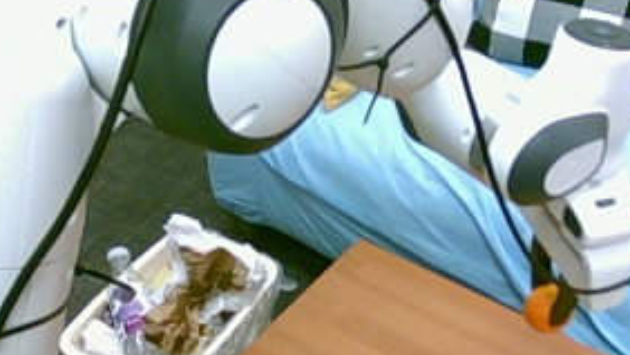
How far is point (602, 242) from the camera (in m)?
0.851
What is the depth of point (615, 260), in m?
0.862
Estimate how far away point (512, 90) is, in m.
0.784
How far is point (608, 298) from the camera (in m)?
0.891
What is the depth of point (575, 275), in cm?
91.8
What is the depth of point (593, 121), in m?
0.769
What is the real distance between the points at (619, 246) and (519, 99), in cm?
18.8
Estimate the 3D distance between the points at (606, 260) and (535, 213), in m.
0.137
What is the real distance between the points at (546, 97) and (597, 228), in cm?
14.6
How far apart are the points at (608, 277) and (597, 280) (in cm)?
1.2
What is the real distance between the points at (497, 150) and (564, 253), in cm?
20.3
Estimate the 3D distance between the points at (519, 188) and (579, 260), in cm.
16.5
